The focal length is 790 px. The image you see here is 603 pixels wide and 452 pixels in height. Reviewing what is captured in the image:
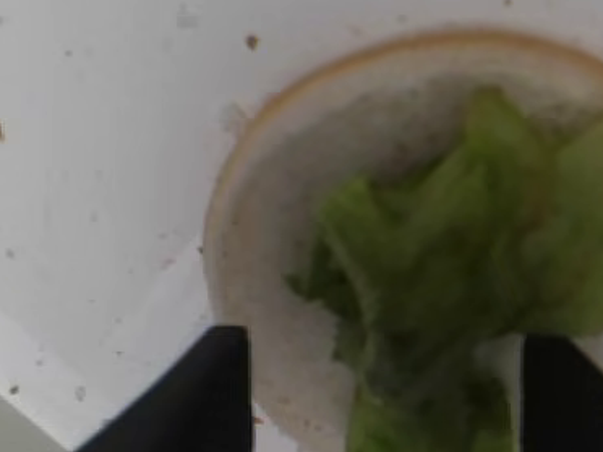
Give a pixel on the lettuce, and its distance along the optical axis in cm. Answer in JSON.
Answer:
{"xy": [516, 279], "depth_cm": 11.0}

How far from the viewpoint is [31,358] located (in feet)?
0.65

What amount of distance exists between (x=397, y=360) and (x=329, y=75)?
0.05 meters

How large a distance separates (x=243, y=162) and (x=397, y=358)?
0.150 feet

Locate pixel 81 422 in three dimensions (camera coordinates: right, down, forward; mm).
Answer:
(-53, 47, 206)

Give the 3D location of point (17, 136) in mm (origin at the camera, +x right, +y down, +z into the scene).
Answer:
(-57, -18, 167)

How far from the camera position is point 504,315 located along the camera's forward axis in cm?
11.2

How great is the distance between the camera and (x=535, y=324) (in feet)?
0.36

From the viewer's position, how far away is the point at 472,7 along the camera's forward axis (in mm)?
128

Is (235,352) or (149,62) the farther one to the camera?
(149,62)

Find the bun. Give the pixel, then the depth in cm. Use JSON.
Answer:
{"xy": [273, 227], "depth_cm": 14.4}

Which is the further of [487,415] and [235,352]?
[487,415]

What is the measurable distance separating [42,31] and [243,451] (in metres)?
0.09

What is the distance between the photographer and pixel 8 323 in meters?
0.20

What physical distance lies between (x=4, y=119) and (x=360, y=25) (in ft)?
0.25

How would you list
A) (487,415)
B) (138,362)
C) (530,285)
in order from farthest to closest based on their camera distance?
(138,362), (487,415), (530,285)

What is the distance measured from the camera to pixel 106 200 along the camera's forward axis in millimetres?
169

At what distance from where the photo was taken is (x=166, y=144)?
0.16m

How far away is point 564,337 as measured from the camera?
0.11 m
